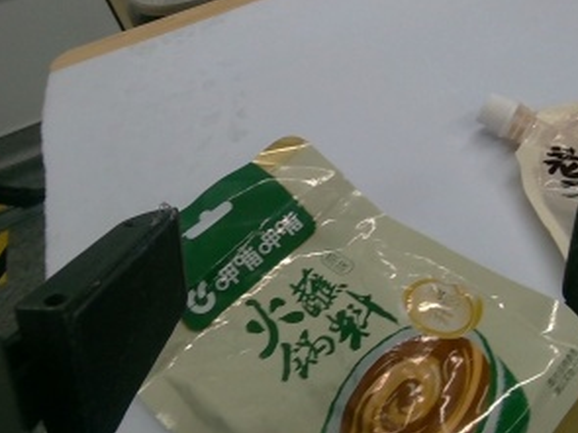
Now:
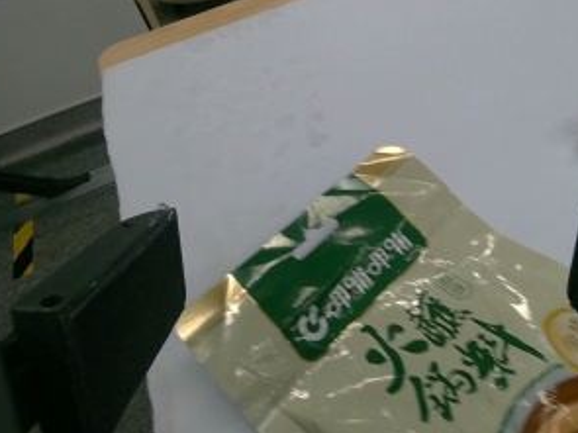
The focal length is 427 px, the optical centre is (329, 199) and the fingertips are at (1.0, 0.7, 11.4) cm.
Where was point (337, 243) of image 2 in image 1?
[231, 224]
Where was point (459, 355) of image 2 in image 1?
[328, 323]
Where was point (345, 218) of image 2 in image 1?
[240, 201]
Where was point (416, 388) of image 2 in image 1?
[284, 353]
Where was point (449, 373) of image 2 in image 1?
[316, 339]
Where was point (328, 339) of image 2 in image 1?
[215, 312]
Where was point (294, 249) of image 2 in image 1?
[188, 230]
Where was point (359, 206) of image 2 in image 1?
[254, 191]
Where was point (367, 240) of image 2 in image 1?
[260, 221]
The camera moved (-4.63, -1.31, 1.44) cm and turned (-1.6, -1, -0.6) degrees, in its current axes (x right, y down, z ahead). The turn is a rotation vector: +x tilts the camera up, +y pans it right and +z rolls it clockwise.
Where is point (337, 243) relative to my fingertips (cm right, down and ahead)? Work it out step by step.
In image 1: (231, 224)
Lens distortion: small
With the camera's turn undone = (231, 224) rotated by (1.6, 1, 0.6) degrees = (239, 211)
Parallax in x = 239 - 337 = -98 px
Pixels from centre = 239 - 329 = -90 px
Depth = (focal length × move right - pixels from centre × move ahead) / parallax = (427 × (-4.63) - (-90) × 1.44) / (-98) = (-1977.01 - (-129.6)) / (-98) = -1847.41 / (-98) = 18.9 cm
Right of the camera = (x - centre x) × depth / focal length = (337 - 329) × 18.9 / 427 = 0.4 cm
Down from the camera = (y - centre y) × depth / focal length = (243 - 199) × 18.9 / 427 = 1.9 cm
Offset = (right, down, depth) - fingertips = (0.4, 1.9, 18.9) - (1.0, 0.7, 11.4) = (-0.6, 1.2, 7.5) cm
If I closed now, would that point be between the fingertips? no
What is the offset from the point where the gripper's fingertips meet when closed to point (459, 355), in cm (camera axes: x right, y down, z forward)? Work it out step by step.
In image 1: (328, 323)
Lens distortion: small
With the camera's turn undone = (328, 323) rotated by (1.6, 1, 0.6) degrees = (334, 310)
Parallax in x = 334 - 459 = -125 px
Pixels from centre = 334 - 329 = 5 px
Depth = (focal length × move right - pixels from centre × move ahead) / parallax = (427 × (-4.63) - 5 × 1.44) / (-125) = (-1977.01 - 7.2) / (-125) = -1984.21 / (-125) = 15.9 cm
Right of the camera = (x - centre x) × depth / focal length = (459 - 329) × 15.9 / 427 = 4.8 cm
Down from the camera = (y - centre y) × depth / focal length = (355 - 199) × 15.9 / 427 = 5.8 cm
Offset = (right, down, depth) - fingertips = (4.8, 5.8, 15.9) - (1.0, 0.7, 11.4) = (3.8, 5.1, 4.5) cm
If I closed now, would that point be between the fingertips? no
